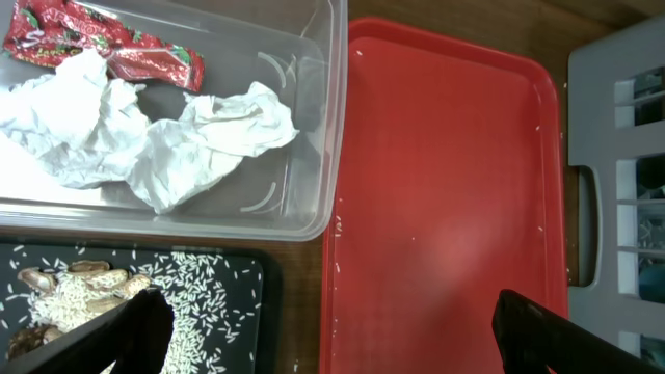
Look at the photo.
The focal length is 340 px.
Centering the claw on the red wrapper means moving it 0.205 m to the left and 0.070 m up.
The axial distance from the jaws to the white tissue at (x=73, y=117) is 0.162 m.
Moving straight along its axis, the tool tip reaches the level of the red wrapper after 0.203 m.
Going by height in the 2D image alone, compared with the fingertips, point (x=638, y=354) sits lower.
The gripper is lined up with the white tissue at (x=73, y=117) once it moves 0.183 m to the left and 0.013 m up.
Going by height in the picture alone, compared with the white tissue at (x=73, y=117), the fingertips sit lower.
